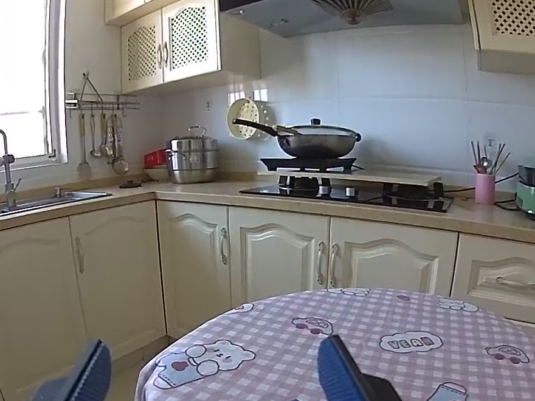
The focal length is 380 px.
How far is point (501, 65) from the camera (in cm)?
93.2
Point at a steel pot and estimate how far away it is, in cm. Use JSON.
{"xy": [194, 153], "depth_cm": 183.7}
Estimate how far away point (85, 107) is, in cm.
185.9
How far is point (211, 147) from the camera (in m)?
1.870
